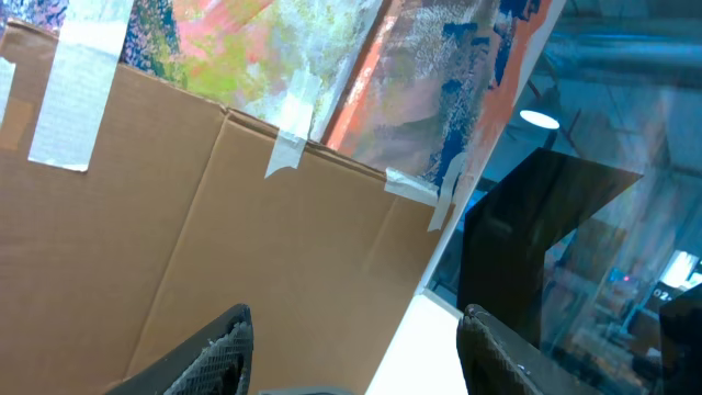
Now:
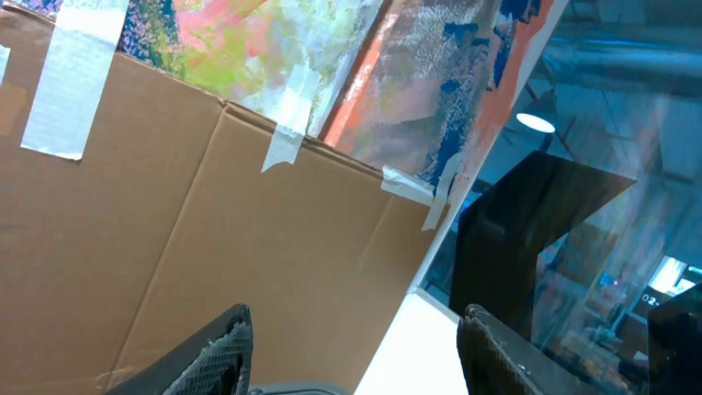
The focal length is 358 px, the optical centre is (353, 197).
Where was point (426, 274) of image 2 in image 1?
[433, 275]
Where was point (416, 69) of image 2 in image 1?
[416, 70]
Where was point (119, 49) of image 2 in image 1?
[121, 61]
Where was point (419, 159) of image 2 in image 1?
[422, 160]
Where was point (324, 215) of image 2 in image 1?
[328, 219]
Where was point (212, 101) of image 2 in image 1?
[214, 109]
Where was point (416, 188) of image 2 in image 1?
[420, 189]
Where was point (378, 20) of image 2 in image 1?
[377, 22]
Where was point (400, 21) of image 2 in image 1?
[399, 23]
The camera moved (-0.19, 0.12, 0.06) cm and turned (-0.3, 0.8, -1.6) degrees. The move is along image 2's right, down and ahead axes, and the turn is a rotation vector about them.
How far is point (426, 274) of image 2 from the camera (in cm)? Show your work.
Match in image 1: (433, 275)
Lens distortion: small
Corrected for the turn = (433, 275) rotated by (0.3, -0.8, 1.6) degrees = (426, 275)
Parallax in y = 275 - 274 = 1 px, too small to triangulate
Depth by eye ≈ 90.3 cm
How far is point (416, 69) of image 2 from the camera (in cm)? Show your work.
Match in image 1: (416, 70)
Lens distortion: small
Corrected for the turn = (416, 70) rotated by (0.3, -0.8, 1.6) degrees = (415, 70)
Parallax in x = 415 - 416 = -1 px, too small to triangulate
Depth by eye ≈ 63.1 cm
